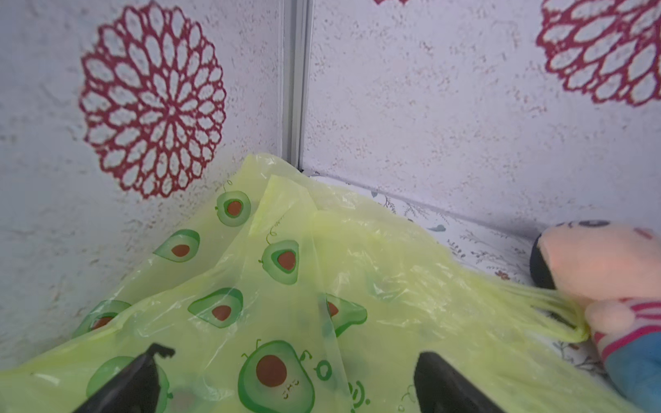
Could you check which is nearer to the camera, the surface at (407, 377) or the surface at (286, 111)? The surface at (407, 377).
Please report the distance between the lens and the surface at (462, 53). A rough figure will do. About 342 mm.
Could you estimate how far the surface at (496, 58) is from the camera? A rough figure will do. About 336 mm.
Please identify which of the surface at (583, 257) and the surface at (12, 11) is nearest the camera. The surface at (12, 11).
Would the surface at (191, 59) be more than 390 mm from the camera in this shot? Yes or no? No.
